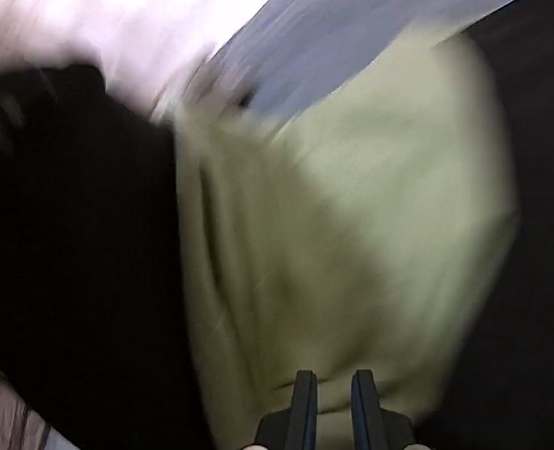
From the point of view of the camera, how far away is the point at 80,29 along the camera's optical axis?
3.901ft

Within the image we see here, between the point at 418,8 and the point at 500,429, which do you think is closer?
the point at 500,429

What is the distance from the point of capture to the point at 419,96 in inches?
8.03

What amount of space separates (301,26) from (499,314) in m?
0.533

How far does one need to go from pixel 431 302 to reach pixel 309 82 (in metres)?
0.300

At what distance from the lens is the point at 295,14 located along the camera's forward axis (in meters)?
0.598

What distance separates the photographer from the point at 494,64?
0.169m

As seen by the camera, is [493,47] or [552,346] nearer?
[552,346]

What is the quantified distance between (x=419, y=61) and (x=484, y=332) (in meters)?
0.186

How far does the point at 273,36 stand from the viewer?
62.2 centimetres

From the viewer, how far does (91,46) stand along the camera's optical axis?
125.6 cm

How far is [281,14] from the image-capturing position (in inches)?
27.45

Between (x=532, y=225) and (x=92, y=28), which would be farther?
(x=92, y=28)

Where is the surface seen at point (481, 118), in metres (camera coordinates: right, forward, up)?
(0.096, 0.159, 0.055)

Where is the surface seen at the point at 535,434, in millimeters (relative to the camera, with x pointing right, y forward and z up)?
(76, 81, -61)

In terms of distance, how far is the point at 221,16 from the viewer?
3.829 ft

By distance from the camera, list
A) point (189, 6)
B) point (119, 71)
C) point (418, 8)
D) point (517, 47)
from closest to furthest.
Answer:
1. point (517, 47)
2. point (418, 8)
3. point (189, 6)
4. point (119, 71)

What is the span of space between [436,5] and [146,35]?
1.264m

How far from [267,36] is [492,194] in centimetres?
65.4

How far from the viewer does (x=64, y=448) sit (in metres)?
0.551

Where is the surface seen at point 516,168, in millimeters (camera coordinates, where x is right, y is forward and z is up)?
(95, 131, 26)

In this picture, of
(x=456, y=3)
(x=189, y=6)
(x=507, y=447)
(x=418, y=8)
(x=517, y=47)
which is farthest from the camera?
(x=189, y=6)
